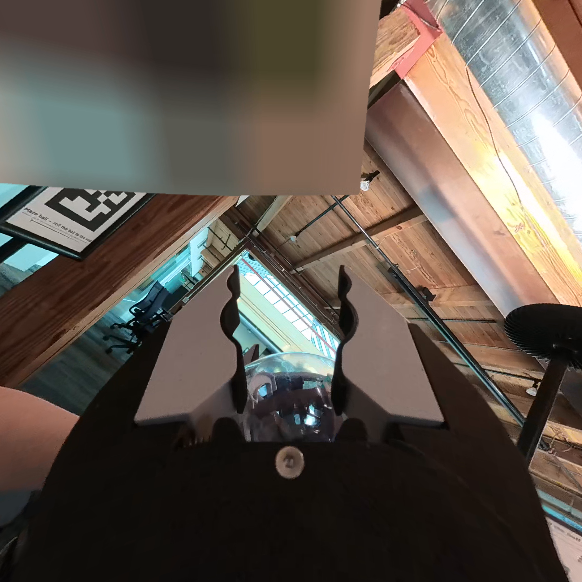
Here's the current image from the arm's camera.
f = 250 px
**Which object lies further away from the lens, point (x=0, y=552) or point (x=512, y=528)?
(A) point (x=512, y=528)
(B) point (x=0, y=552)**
B

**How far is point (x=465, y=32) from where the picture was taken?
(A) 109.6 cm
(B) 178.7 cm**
A

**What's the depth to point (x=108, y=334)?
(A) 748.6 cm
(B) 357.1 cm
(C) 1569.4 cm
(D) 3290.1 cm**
B

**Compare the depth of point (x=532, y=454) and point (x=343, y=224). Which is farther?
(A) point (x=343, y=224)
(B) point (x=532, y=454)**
A

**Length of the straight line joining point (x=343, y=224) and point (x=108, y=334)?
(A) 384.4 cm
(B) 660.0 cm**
A

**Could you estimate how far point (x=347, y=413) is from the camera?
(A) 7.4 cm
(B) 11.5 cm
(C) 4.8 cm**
A

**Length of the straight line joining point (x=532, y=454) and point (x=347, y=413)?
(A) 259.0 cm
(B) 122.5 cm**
B

